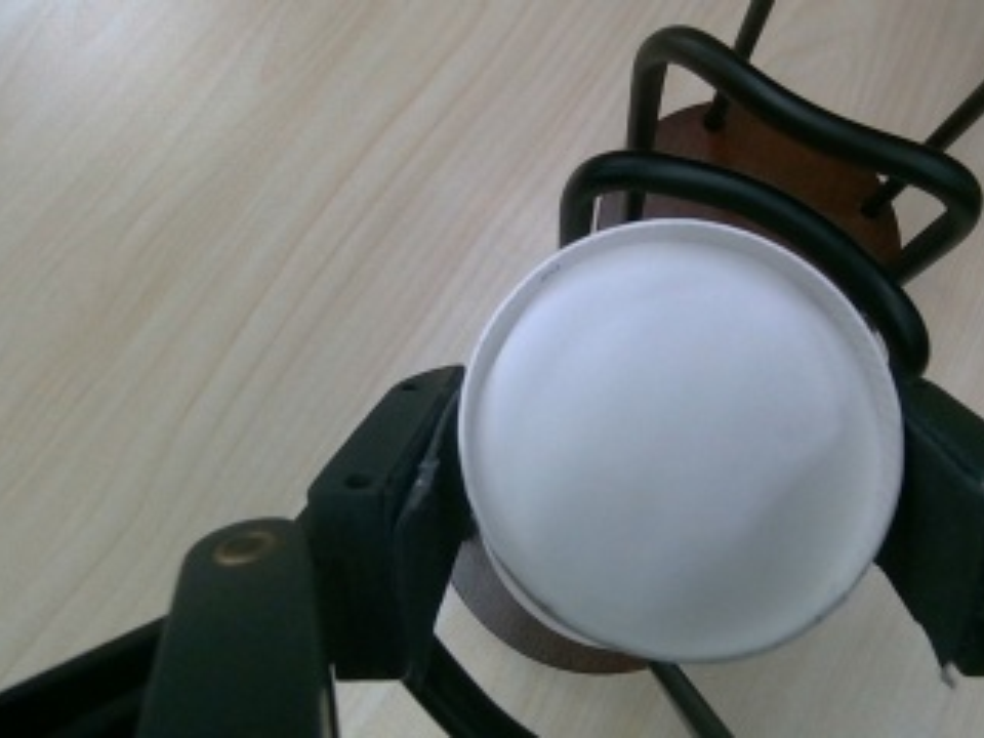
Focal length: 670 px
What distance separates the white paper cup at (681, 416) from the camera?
0.076 m
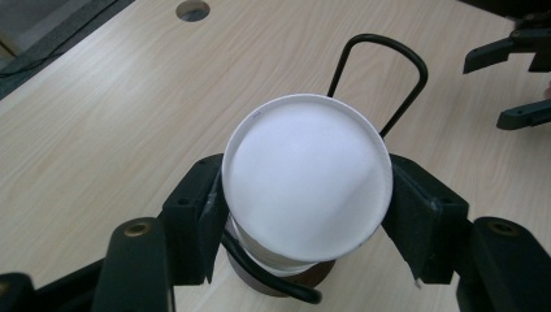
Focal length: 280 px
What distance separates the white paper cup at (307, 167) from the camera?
0.086 m
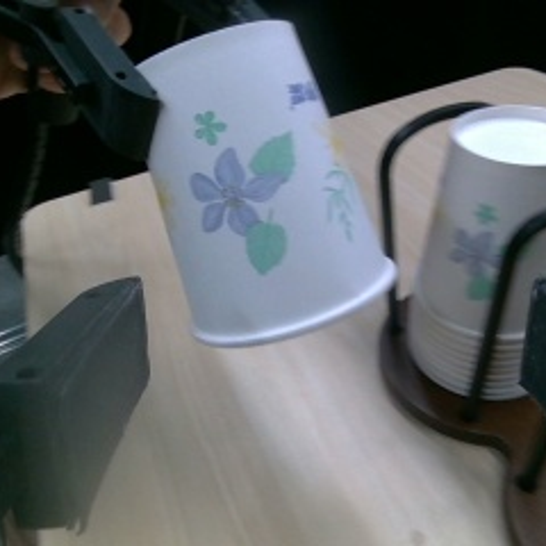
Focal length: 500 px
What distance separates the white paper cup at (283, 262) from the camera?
0.140 m
